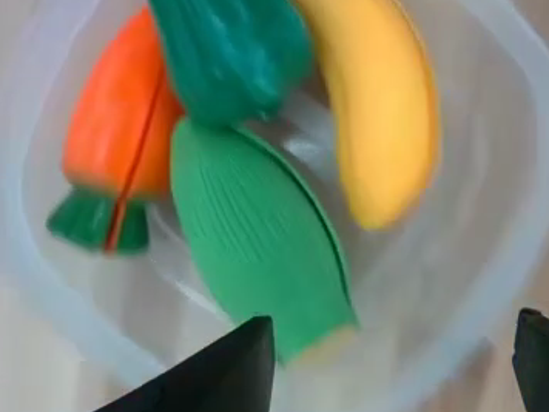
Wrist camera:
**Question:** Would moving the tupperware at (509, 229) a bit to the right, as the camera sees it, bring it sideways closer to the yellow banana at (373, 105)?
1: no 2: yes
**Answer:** 1

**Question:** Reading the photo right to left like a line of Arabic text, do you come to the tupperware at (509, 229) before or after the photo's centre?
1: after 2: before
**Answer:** 2

